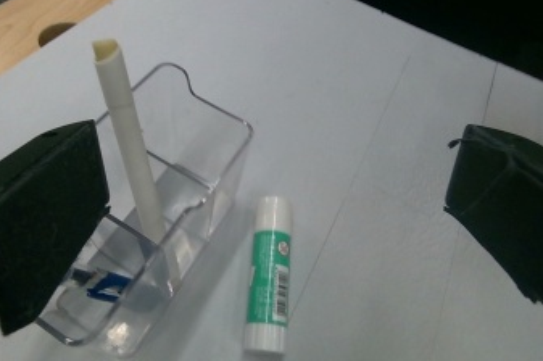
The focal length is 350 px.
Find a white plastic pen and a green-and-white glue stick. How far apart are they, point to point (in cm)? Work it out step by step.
White plastic pen: pixel (129, 147), depth ≈ 17.0 cm
Green-and-white glue stick: pixel (271, 278), depth ≈ 21.3 cm
Difference across the image ≈ 10.5 cm
Depth difference = 21.3 − 17.0 = 4.3 cm
Total distance = √(difference across the image² + depth difference²) = √(10.5² + 4.3²) = 11.3 cm
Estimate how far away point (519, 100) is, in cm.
37.9
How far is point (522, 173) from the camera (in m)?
0.067
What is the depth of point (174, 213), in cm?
25.2
